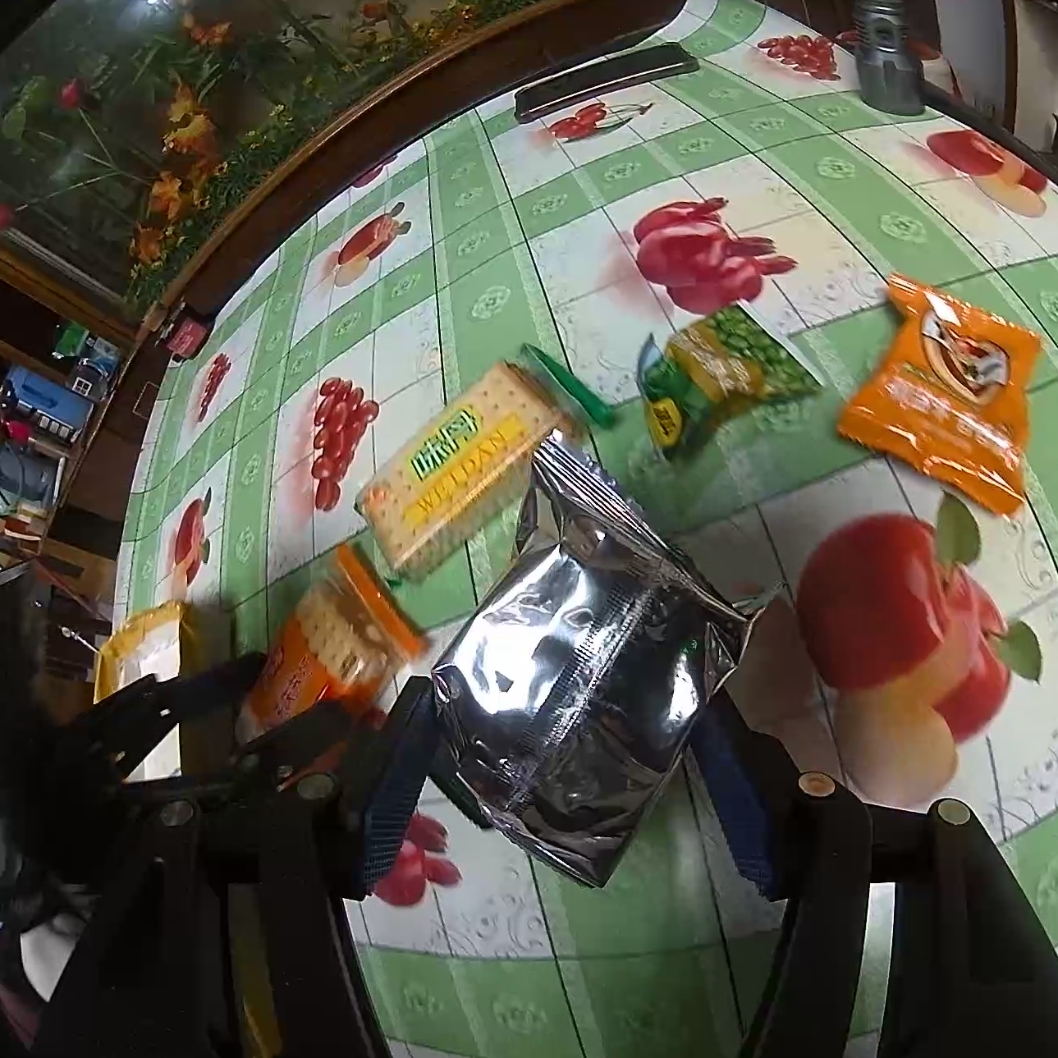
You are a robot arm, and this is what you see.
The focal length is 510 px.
The distance from the camera to the silver packet at (573,689) is 10.4 cm.
The silver packet at (573,689) is roughly 5.4 cm across.
